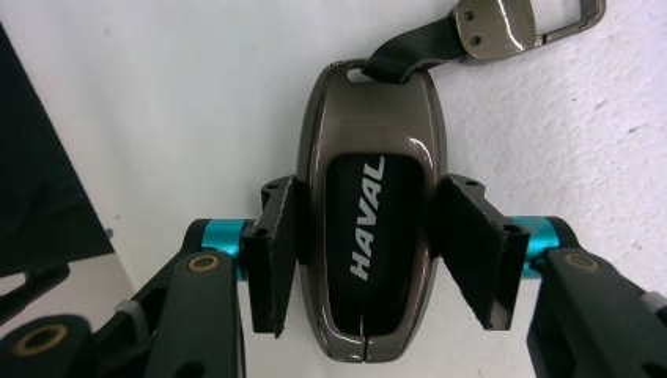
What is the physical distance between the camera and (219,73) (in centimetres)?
12.2

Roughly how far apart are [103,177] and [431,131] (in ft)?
0.404

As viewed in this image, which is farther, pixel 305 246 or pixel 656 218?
pixel 656 218

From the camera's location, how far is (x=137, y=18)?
0.119 metres

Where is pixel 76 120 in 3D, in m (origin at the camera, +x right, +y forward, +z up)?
(-0.095, 0.125, 0.025)

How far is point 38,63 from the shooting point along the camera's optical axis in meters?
0.121

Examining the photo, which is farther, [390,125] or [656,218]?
[656,218]

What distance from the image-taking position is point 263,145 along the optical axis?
0.129m

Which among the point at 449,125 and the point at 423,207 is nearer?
the point at 423,207

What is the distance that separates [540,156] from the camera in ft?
0.391

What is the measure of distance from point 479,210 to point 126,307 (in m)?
0.075

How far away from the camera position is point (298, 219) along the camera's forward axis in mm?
96

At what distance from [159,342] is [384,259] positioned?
0.060m

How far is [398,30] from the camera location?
116mm

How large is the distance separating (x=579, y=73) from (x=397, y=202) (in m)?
0.079

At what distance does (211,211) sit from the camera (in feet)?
0.449

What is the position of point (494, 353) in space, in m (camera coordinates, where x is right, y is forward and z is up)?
(0.070, 0.148, -0.072)

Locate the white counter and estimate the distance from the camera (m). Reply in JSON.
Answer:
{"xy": [159, 95], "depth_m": 0.124}
